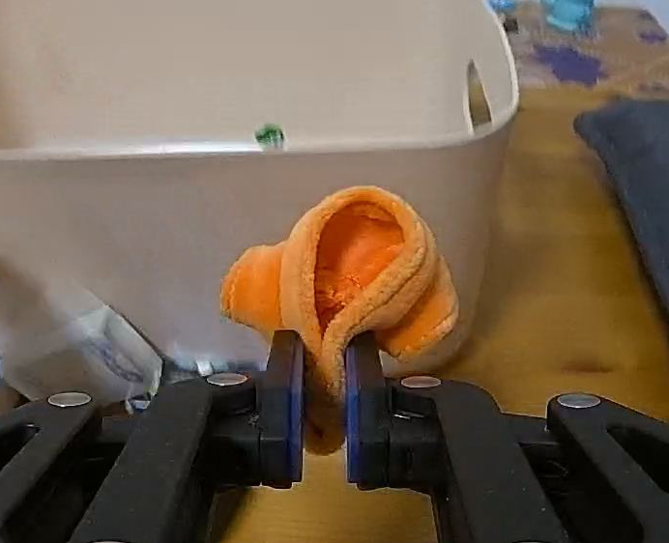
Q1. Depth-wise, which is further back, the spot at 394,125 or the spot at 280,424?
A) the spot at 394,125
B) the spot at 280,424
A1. A) the spot at 394,125

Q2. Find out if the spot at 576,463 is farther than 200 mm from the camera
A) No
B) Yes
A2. A) No

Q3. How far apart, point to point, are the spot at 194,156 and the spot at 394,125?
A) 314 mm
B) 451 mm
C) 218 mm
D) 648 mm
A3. C) 218 mm

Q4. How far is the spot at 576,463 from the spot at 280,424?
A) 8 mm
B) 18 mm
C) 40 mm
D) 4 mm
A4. C) 40 mm

